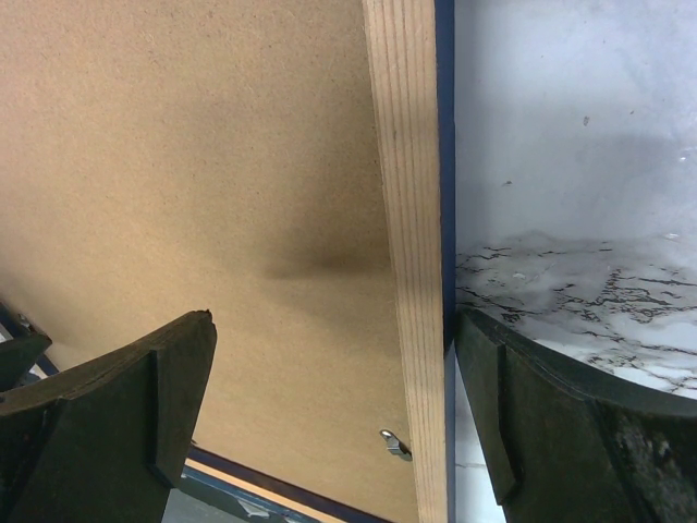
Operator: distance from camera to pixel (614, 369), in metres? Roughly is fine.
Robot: Approx. 0.14 m.
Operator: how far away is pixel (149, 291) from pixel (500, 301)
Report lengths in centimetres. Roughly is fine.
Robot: Approx. 16 cm.
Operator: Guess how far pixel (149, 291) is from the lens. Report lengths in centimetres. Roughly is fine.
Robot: Approx. 21 cm.
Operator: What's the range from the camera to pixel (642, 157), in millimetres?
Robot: Approx. 99 mm.
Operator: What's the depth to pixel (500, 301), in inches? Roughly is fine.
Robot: Approx. 6 in.
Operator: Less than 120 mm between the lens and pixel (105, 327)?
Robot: No.
